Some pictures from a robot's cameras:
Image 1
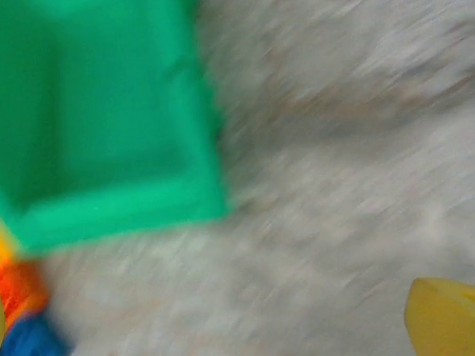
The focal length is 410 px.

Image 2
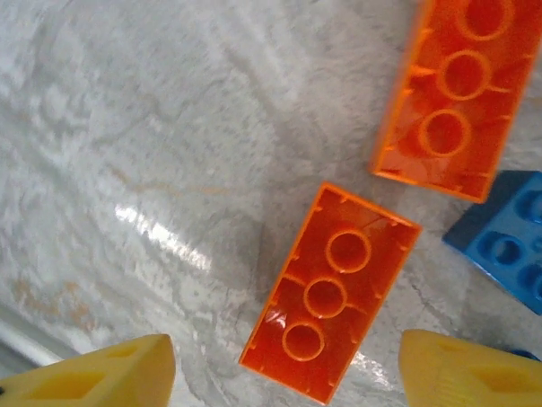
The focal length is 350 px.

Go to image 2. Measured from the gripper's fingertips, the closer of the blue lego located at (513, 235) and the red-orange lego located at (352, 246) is the red-orange lego.
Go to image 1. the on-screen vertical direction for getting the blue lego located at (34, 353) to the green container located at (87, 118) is up
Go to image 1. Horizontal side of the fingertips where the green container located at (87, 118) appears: left
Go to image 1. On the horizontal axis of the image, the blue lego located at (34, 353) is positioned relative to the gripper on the left.
